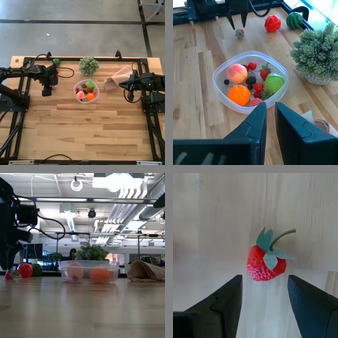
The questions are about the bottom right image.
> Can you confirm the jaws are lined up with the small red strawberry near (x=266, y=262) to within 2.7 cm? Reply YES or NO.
YES
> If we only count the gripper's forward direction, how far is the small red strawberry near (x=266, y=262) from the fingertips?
0.4 in
